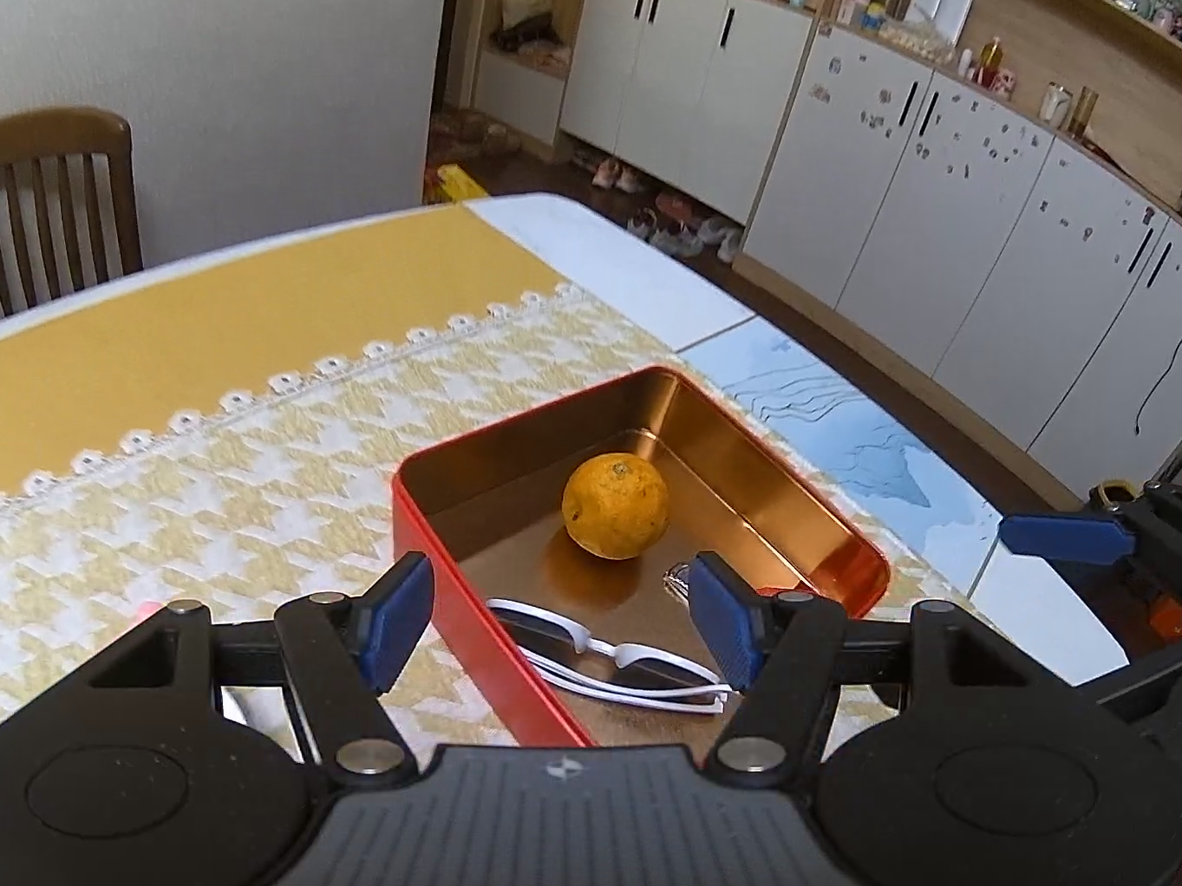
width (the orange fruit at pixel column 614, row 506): 0.051 meters
